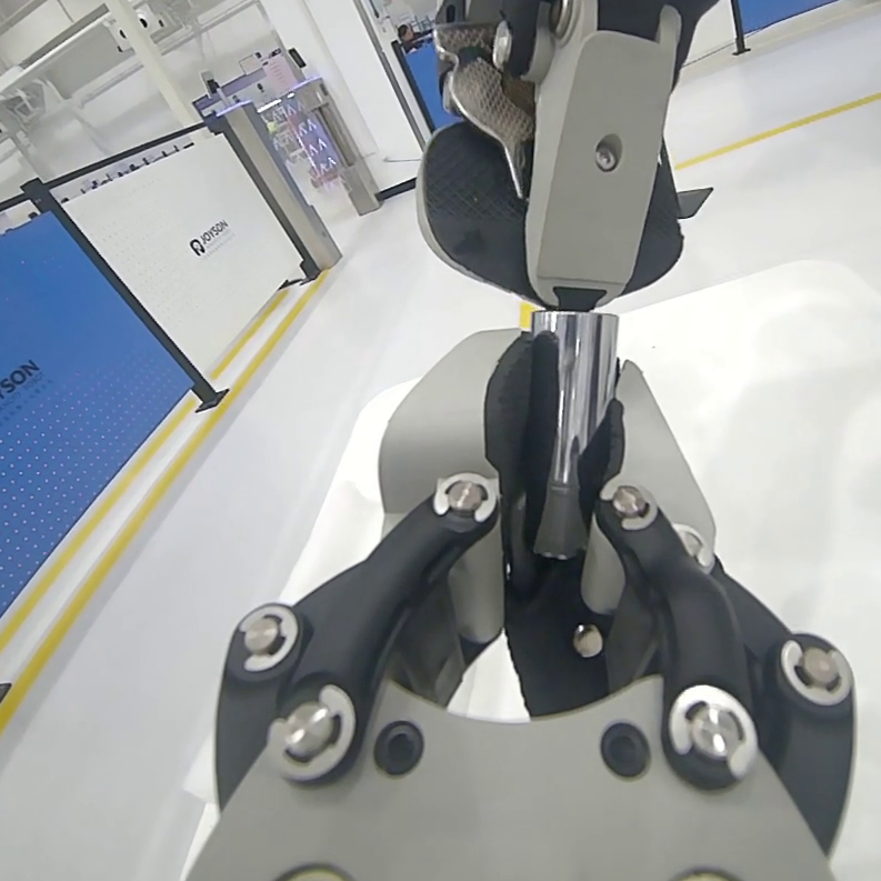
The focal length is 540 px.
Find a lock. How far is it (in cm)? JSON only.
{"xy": [570, 414], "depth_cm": 10.3}
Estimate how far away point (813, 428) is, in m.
0.412
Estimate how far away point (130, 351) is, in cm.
230.5
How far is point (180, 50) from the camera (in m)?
4.842
